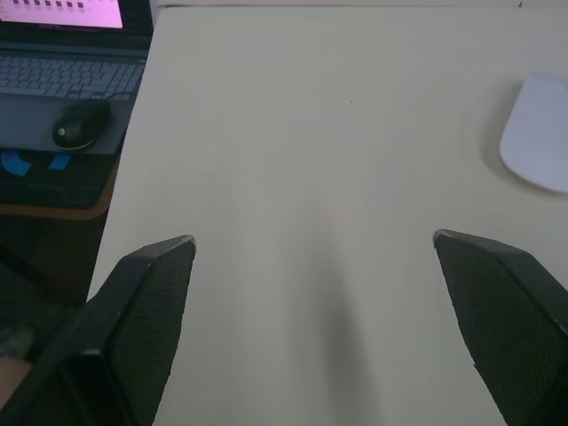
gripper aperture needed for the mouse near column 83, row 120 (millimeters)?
Around 56 millimeters, I'd say.
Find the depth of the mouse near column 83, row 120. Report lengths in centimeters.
Close to 44.8 centimeters.
